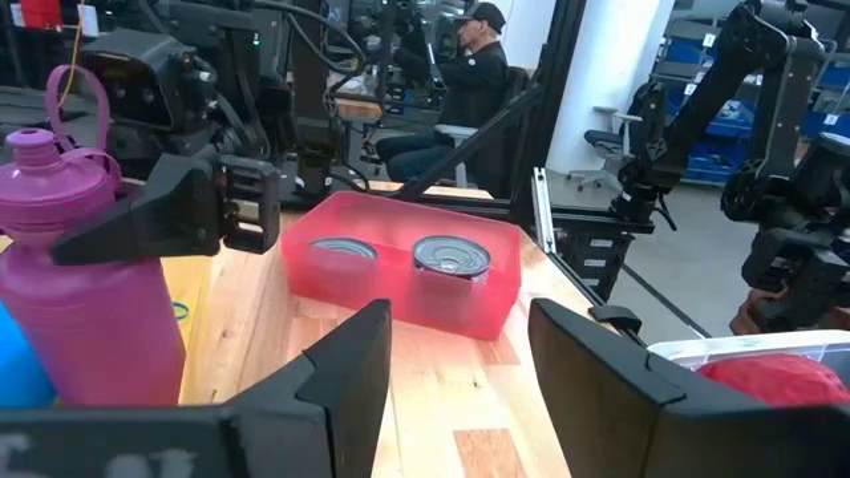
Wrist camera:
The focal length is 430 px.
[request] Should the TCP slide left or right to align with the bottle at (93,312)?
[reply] left
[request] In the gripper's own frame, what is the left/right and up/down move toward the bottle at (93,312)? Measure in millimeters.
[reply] left: 182 / down: 53
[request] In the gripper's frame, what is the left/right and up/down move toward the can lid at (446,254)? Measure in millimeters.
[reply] right: 9 / down: 114
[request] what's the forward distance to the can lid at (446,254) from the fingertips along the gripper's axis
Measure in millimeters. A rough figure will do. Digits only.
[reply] 336
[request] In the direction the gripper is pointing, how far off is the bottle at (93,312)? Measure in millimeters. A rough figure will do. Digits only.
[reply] 96
